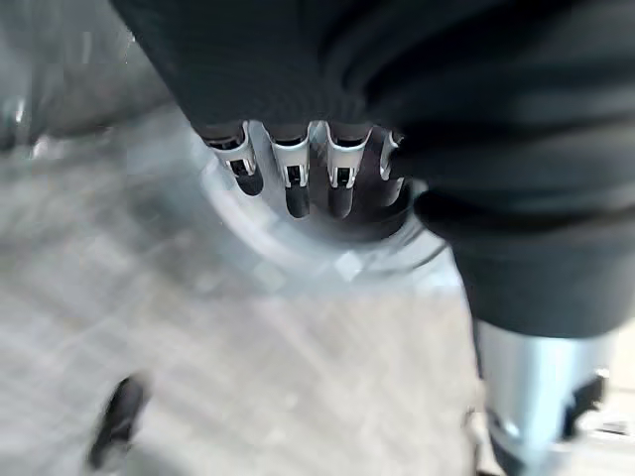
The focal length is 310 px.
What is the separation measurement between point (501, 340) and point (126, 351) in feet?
2.443

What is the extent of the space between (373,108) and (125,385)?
2.489ft

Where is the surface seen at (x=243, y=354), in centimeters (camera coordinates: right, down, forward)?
(-22.6, 27.3, 86.9)

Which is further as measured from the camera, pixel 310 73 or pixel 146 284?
pixel 146 284

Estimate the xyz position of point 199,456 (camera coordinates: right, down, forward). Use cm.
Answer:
(-29.7, 47.6, 74.4)

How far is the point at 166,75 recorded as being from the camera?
0.076m

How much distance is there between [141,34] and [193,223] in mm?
683

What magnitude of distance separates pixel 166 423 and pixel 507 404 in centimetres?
80.0

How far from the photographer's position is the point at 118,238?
2.128 feet

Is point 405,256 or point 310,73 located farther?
point 405,256

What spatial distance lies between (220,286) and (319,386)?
55.0cm

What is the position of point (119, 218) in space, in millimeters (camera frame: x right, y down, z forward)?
(-431, -82, 655)

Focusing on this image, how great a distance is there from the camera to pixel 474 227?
0.213 ft

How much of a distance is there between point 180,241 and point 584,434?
80.2cm

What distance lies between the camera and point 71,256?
0.584 m

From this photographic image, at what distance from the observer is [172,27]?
63 mm

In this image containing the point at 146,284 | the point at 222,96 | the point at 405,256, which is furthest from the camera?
the point at 146,284

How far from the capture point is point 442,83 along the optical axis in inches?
2.18

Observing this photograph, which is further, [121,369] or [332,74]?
[121,369]

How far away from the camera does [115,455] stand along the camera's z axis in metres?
0.614

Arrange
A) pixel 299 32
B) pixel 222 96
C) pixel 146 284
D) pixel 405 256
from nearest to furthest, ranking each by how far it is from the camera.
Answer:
pixel 299 32 < pixel 222 96 < pixel 405 256 < pixel 146 284

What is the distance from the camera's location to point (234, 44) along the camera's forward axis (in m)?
0.066

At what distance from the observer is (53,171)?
1.885ft
